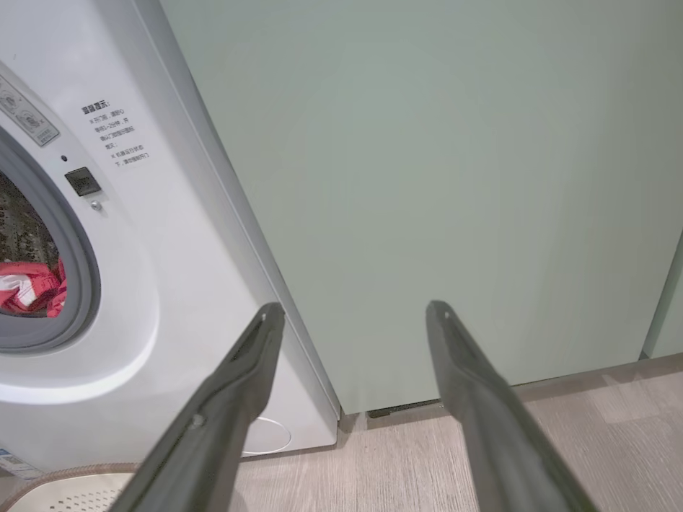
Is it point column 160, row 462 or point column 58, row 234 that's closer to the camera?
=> point column 160, row 462
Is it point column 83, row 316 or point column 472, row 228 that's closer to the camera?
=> point column 472, row 228
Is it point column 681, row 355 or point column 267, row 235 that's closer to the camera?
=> point column 267, row 235
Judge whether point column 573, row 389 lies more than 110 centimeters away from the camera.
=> nope
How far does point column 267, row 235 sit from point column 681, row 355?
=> about 70.0 centimeters
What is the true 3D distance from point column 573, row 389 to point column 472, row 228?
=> about 40.7 centimeters
